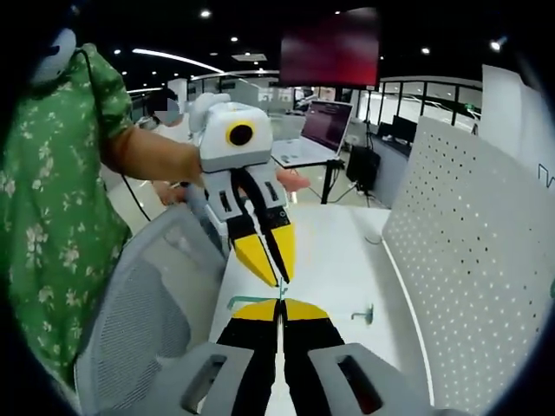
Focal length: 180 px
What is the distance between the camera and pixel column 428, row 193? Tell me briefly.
Around 29.3cm.
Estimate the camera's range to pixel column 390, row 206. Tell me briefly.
Looks like 202.8cm.
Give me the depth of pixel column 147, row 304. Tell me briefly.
Roughly 20.3cm from the viewpoint.
